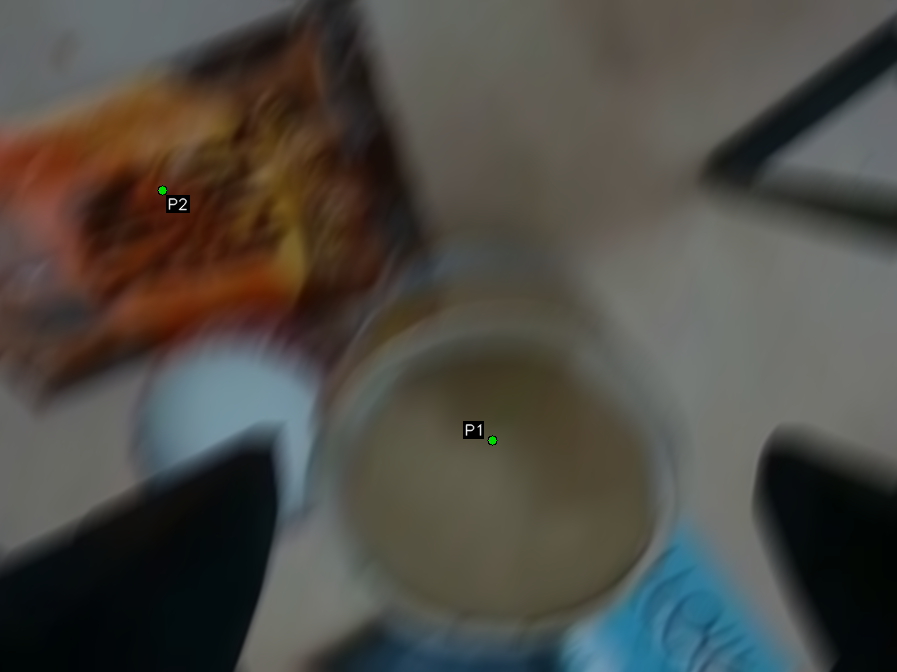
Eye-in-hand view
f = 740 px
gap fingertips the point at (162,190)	0.139 metres
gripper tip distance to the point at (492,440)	0.007 metres
